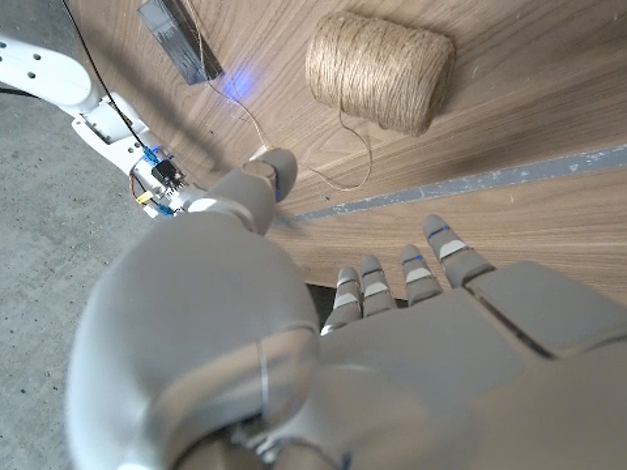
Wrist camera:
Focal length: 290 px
**Give the depth of the spool at (x=382, y=68) relative to the camera. I need it in inches.**
8.6 inches, roughly.

**how far away is point (x=5, y=75) from the camera in this shot
I need it in inches.**
16.3 inches.

**does the camera sit more than 10 inches from point (x=321, y=111)
(yes/no)**
Yes.

**Find the depth of point (x=575, y=140). I need it in inches.**
Depth: 8.7 inches.

**How much distance separates the camera from point (x=58, y=338) (inches)?**
Maybe 32.4 inches.

**Compute the depth difference, point (x=303, y=107) minus point (x=600, y=26). I need it in inches.**
Point (x=303, y=107) sits 8.1 inches further back.

**What depth does the camera see point (x=541, y=39) at (inches)?**
That's 7.6 inches.

**Straight-line distance, point (x=303, y=107) to the spool at (x=382, y=68) (inches)?**
Roughly 6.8 inches.

